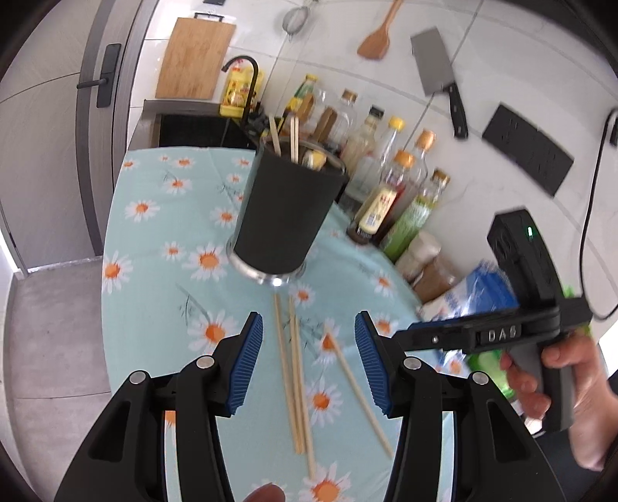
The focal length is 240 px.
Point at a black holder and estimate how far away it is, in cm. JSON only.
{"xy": [288, 199], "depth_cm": 23.8}
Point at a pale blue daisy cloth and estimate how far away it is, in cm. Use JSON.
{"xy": [172, 293], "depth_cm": 24.3}
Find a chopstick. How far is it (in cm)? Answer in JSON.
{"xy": [277, 300], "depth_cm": 29.9}
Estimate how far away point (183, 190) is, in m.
0.384
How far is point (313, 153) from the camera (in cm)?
29.2
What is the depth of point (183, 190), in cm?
38.2
